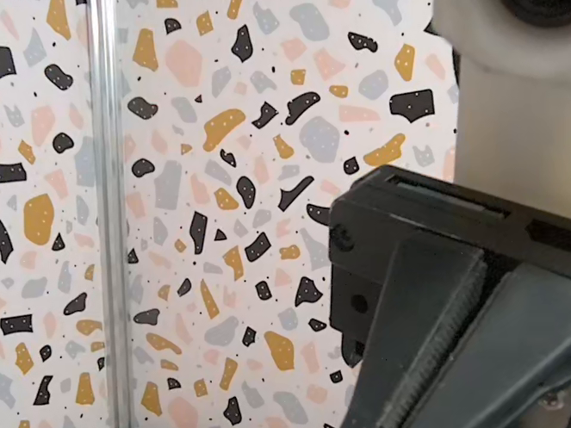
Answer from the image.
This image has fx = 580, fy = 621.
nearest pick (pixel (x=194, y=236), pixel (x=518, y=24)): Pixel (x=518, y=24).
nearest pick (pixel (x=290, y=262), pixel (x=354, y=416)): Pixel (x=354, y=416).
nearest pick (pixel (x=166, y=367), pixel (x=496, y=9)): Pixel (x=496, y=9).
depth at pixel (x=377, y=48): 79.6 cm.
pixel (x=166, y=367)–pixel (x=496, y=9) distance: 88.9 cm.
